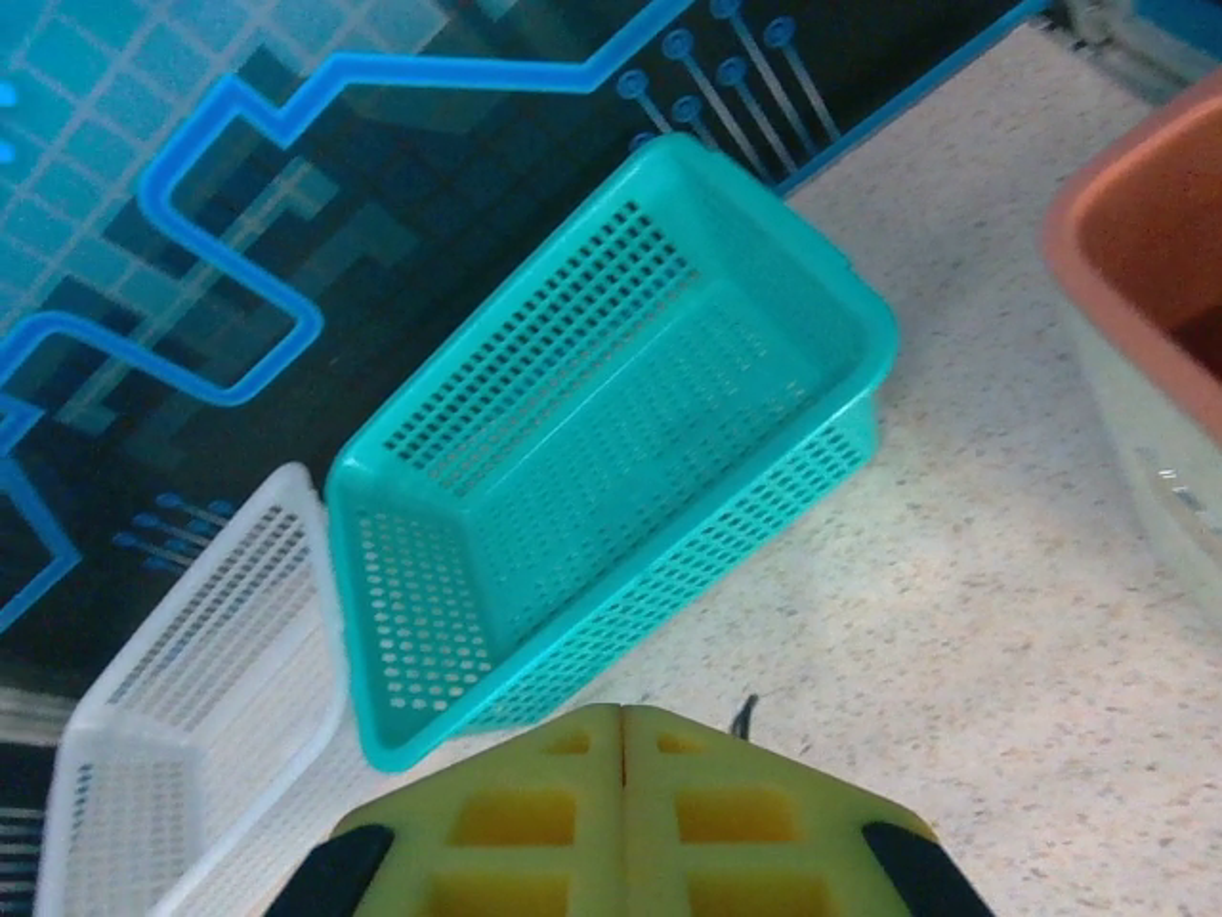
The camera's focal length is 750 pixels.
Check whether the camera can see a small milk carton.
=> no
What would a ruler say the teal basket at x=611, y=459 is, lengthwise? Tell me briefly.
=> From one end to the other, the teal basket at x=611, y=459 is roughly 35.5 centimetres.
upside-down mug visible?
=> no
